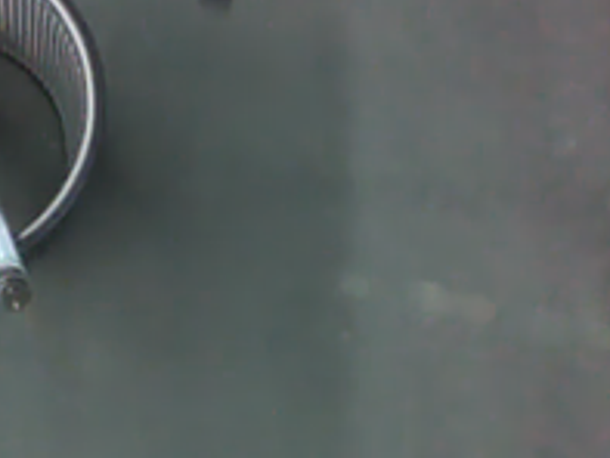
For this image, determine the depth of the surface at 314,85. (Unit: inches) Digits only.
17.7

i need the depth for the surface at 57,298
(Unit: inches) Digits only.
16.8

What's the camera depth reading for the surface at 435,400, in inches? Digits only.
17.5

